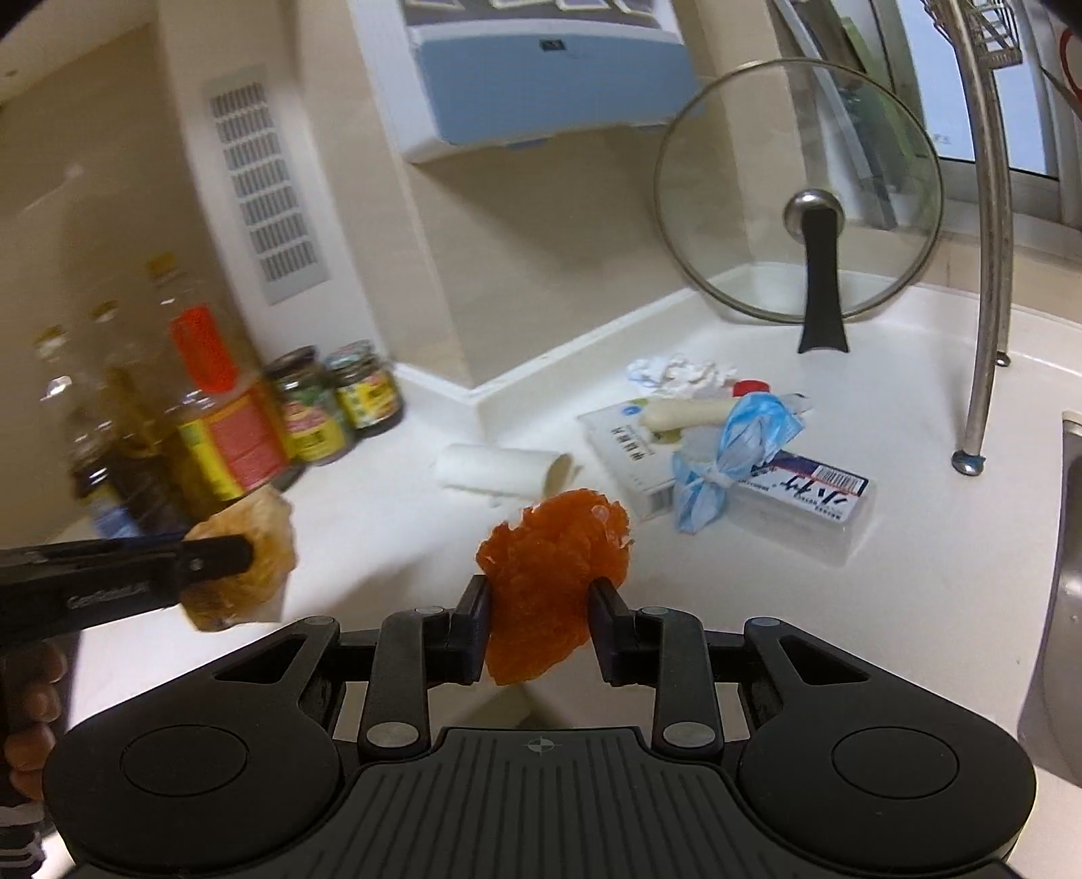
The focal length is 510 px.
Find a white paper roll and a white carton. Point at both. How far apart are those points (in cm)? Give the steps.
White paper roll: at (500, 467), depth: about 38.2 cm
White carton: at (625, 453), depth: about 35.8 cm
Offset in the image plane: about 9.1 cm
Depth offset = 38.2 - 35.8 = 2.4 cm
Straight-line distance = sqrt(offset in the image plane^2 + depth offset^2) = sqrt(9.1^2 + 2.4^2) = 9.4 cm
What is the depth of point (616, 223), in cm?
47.1
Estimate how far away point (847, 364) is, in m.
0.44
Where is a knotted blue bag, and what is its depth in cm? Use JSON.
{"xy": [733, 449], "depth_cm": 27.5}
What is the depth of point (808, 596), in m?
0.24
